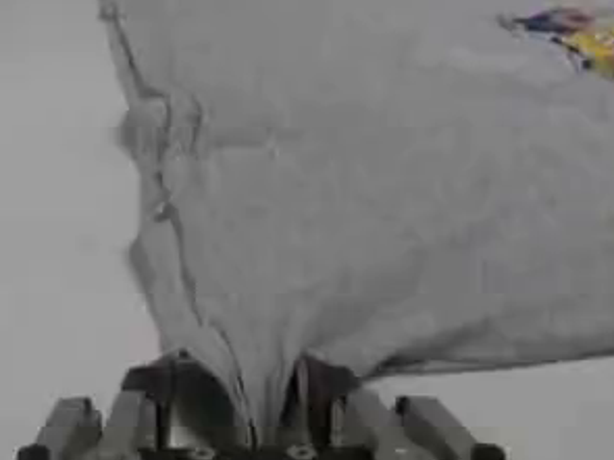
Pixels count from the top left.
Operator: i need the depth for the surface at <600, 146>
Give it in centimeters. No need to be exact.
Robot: 35 centimeters
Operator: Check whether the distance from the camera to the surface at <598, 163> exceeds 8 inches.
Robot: yes
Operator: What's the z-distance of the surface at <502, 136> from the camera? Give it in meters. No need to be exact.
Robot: 0.35 meters
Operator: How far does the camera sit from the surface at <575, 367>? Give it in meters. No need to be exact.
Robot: 0.25 meters
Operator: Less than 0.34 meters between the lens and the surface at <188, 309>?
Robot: yes
